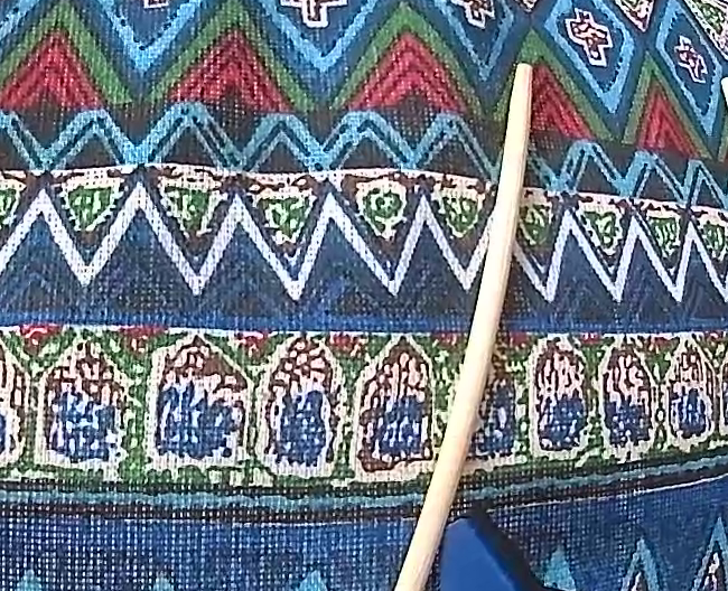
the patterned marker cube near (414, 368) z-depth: patterned marker cube not visible
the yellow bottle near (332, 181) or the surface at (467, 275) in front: not in the image
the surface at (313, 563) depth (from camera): 16.5 centimeters
